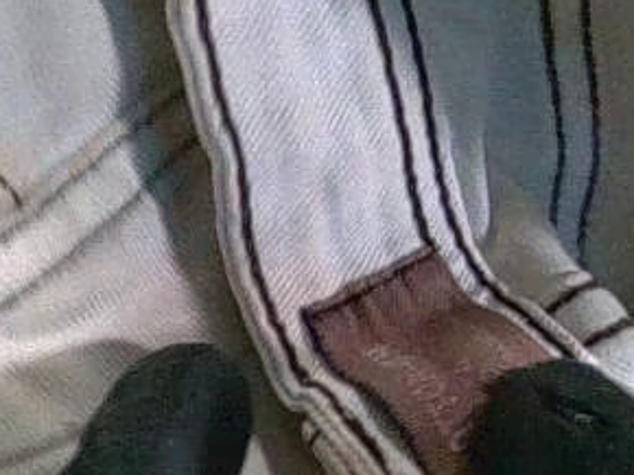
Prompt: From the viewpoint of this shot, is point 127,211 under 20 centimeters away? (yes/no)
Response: Yes

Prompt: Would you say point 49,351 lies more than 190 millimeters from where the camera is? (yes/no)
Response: No

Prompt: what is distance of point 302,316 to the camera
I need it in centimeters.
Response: I'd estimate 11.1 centimeters.

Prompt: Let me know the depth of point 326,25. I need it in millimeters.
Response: Somewhere near 103 millimeters.

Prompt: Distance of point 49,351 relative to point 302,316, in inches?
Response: Approximately 1.3 inches.

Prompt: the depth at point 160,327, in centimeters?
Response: 11.5 centimeters, roughly.

